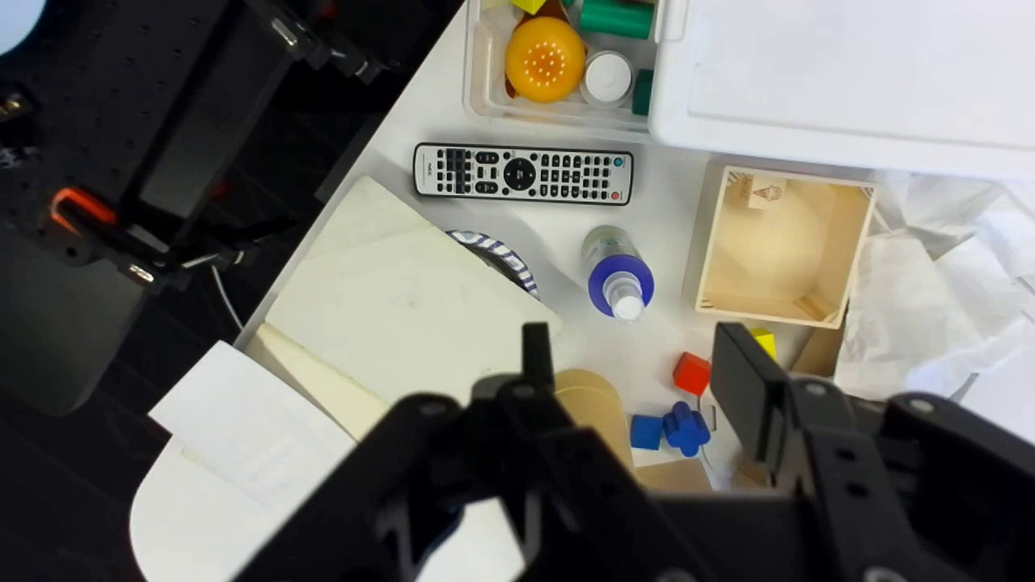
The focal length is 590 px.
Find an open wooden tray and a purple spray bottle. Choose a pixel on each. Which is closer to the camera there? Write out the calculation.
Open wooden tray: at (781, 243), depth ≈ 58.6 cm
Purple spray bottle: at (621, 275), depth ≈ 45.6 cm
Depths: 45.6 < 58.6
Answer: purple spray bottle
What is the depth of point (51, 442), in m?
1.408
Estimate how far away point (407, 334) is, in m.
0.580
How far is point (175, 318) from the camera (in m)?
1.338
